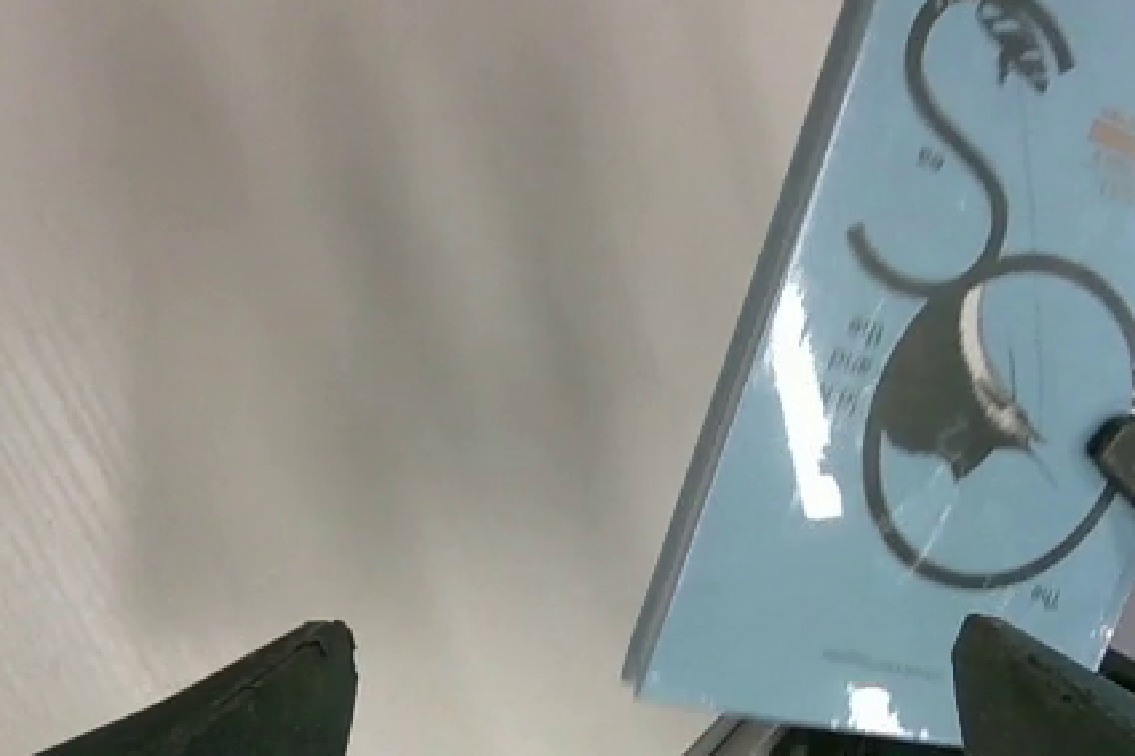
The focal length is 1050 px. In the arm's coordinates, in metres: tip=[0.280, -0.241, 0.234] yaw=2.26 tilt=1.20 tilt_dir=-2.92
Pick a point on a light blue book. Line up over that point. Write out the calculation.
Light blue book: pixel (1066, 124)
Spot straight below the gripper: (72, 637)
Gap right in the image ≈ 0.147 m
Gap up in the image ≈ 0.130 m
Image right, in the arm's axes = (cos(yaw), sin(yaw)) = (cos(2.26), sin(2.26)) = (-0.636, 0.772)
Image up, in the arm's axes = (-sin(yaw), cos(yaw)) = (-0.772, -0.636)
Move = gap right × image right + gap up × image up = 0.147 × (-0.636, 0.772) + 0.130 × (-0.772, -0.636) = (-0.194, 0.031) m
Target = tip + move = (0.280, -0.241) + (-0.194, 0.031) = (0.086, -0.210) m
Distance to move = √((-0.194)² + 0.031²) = 0.196 m
Lined up already (within 0.02 m)? 0.196 ≥ 0.02, so no
